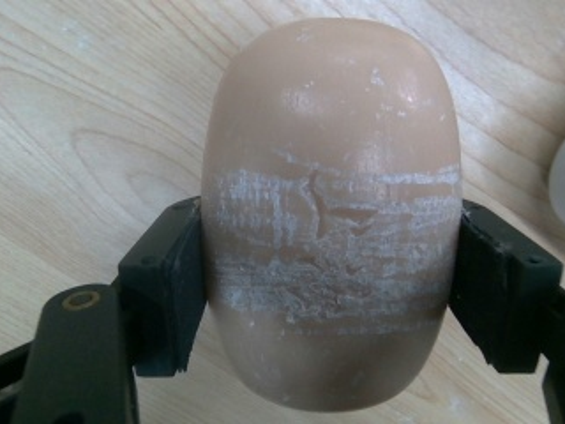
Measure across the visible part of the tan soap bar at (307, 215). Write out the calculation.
Physical span: about 5.4 cm
Edges: (202, 215), (459, 215)
Span in the image = 459 - 202 = 257 px
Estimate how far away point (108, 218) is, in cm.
13.3
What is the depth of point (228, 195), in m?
0.07
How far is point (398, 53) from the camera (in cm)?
7.0
